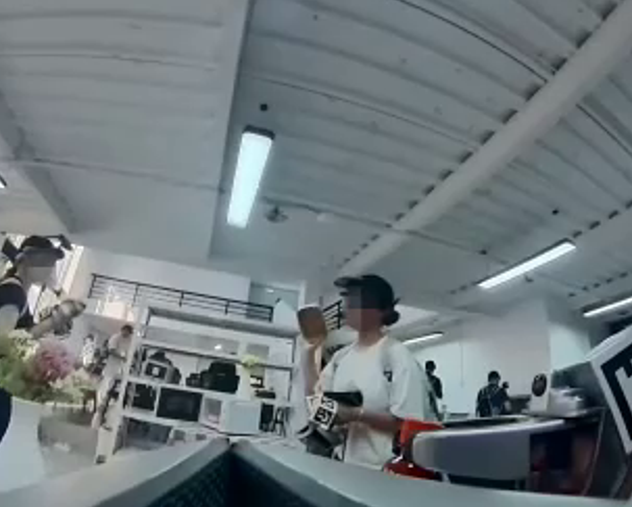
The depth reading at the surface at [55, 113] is 1.96m.
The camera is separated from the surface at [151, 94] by 1.95m.
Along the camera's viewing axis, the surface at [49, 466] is 1.87m out.
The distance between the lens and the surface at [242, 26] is 1.40m.
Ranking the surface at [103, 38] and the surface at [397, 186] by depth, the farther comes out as the surface at [397, 186].
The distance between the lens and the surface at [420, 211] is 3.11m.
